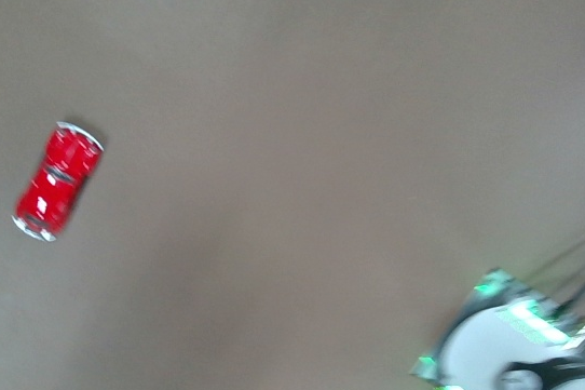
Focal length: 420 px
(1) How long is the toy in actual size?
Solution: ~0.119 metres
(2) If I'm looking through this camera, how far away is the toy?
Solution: ~0.392 metres
